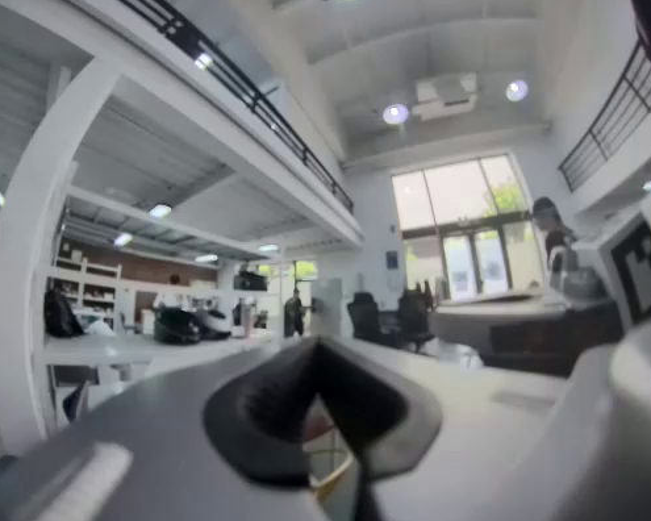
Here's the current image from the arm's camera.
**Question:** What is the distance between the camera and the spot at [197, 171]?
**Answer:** 205.4 centimeters.

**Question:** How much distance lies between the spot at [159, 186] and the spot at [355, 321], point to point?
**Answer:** 337.3 centimeters.

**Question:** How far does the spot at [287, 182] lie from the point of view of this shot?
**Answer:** 224.8 centimeters.

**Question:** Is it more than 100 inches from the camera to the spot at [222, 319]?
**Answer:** Nope.

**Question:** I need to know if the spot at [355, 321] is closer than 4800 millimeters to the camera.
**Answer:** Yep.

